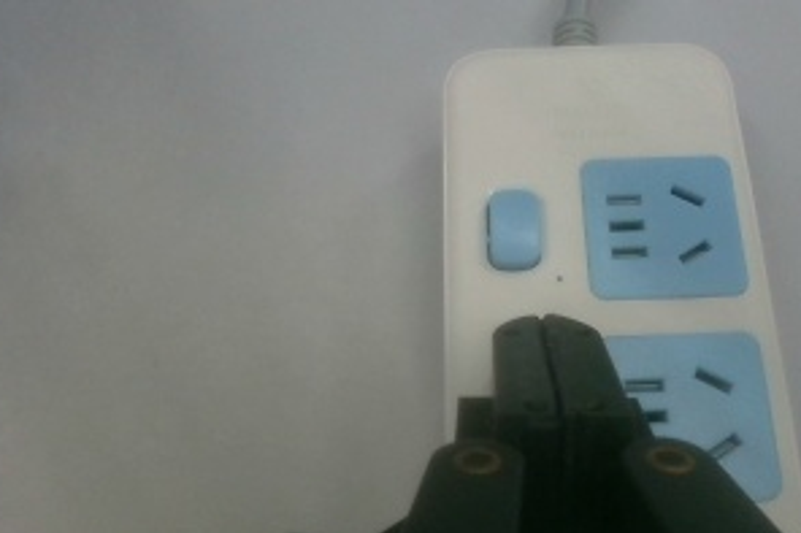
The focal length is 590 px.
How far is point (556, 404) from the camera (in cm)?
7.9
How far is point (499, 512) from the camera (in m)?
0.062
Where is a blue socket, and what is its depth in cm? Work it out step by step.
Position in the image: (658, 223)
Edge pixels: (585, 230), (739, 224)
Apparent size = √((739 − 585)² + (230 − 224)²) = 154 px
Real size ≈ 3.4 cm
Depth = focal length × real size ÷ apparent size = 590 × 3.4 ÷ 154 = 13.0 cm
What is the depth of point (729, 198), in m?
0.132
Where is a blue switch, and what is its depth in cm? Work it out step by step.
Position in the image: (512, 228)
Edge pixels: (488, 229), (542, 229)
Apparent size = 542 − 488 = 54 px
Real size ≈ 1.2 cm
Depth = focal length × real size ÷ apparent size = 590 × 1.2 ÷ 54 = 13.1 cm
